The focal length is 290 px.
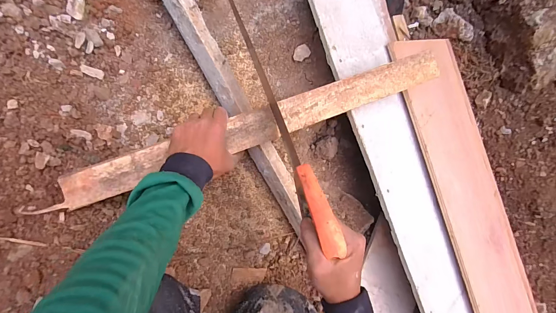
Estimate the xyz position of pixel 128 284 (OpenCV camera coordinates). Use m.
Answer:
(-0.139, 0.118, 0.265)

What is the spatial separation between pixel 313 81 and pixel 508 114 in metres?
0.599

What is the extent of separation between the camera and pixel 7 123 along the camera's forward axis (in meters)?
0.451

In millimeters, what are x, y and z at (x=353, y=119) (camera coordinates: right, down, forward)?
(147, -73, 557)

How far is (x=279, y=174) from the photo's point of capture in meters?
0.532

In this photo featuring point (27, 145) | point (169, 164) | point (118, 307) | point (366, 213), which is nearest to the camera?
point (118, 307)

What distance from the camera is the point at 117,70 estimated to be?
0.514 metres

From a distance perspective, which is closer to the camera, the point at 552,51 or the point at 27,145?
the point at 27,145

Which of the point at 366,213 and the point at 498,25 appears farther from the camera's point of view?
the point at 498,25

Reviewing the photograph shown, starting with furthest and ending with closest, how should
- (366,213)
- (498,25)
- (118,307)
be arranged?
1. (498,25)
2. (366,213)
3. (118,307)

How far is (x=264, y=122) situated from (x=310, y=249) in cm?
22.6

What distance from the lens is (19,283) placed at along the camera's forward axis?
1.291 feet

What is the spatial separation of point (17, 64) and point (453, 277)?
36.91 inches

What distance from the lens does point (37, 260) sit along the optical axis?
413 millimetres

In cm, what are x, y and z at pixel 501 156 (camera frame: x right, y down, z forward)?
(63.1, 0.1, 80.6)

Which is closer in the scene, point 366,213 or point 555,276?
point 366,213

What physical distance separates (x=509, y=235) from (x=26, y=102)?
1.150 meters

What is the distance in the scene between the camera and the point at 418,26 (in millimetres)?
794

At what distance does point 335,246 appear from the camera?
33.7 cm

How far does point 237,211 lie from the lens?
0.547 meters

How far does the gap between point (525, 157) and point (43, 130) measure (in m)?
1.117

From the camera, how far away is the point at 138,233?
30.4cm

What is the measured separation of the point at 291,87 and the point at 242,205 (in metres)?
0.259
